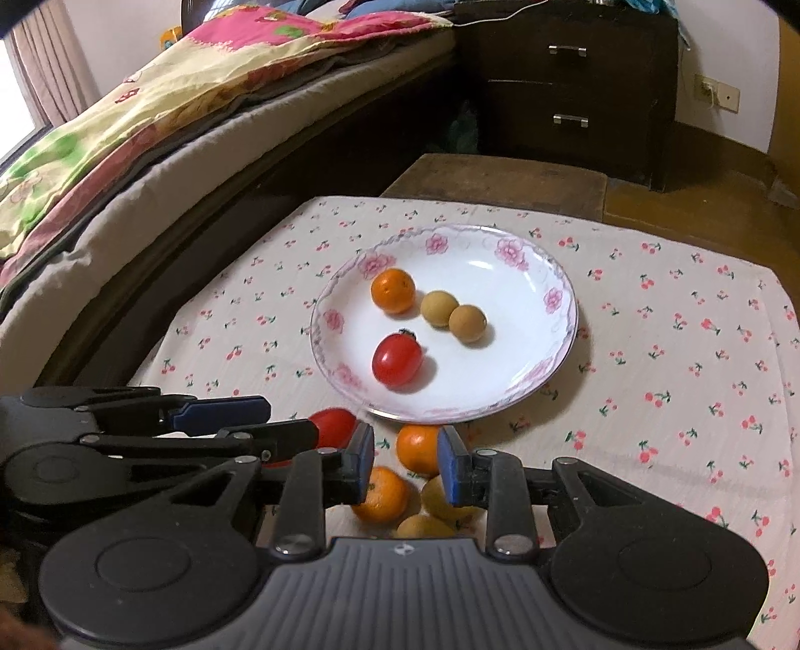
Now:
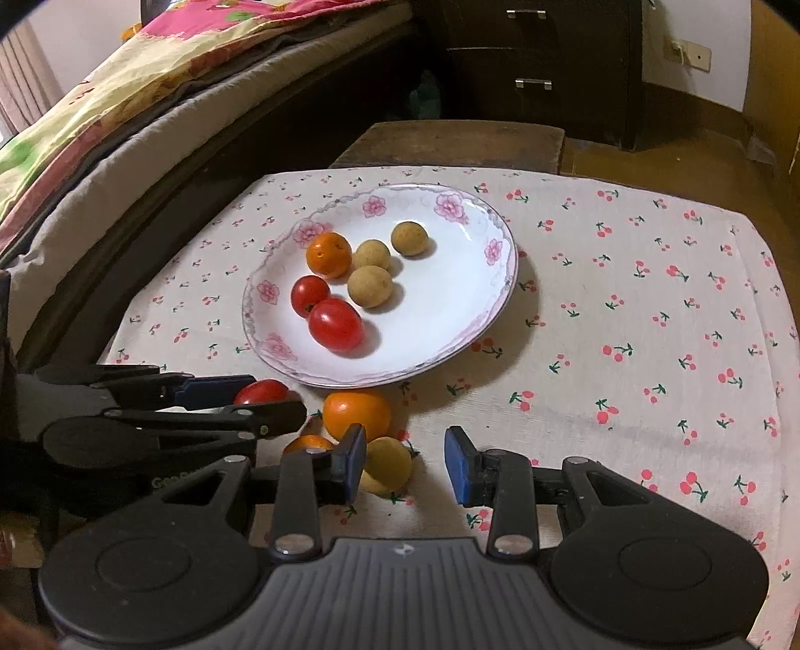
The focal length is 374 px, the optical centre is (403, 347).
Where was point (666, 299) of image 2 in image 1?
[700, 351]
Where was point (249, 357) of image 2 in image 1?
[313, 383]
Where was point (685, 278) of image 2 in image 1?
[717, 331]
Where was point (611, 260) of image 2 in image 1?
[653, 311]
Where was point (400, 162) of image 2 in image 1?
[452, 198]
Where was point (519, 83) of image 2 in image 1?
[557, 119]
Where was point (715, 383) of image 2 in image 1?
[739, 428]
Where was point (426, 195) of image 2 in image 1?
[488, 238]
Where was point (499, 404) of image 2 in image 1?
[555, 442]
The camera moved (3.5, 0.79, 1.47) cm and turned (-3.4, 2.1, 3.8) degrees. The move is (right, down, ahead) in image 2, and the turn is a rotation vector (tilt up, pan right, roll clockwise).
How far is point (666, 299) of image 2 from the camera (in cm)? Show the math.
In image 1: (700, 351)
Lens distortion: too large to triangulate
Estimated depth ≈ 20.5 cm
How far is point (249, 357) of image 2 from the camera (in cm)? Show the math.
In image 1: (313, 383)
Lens distortion: too large to triangulate
Estimated depth ≈ 25.6 cm
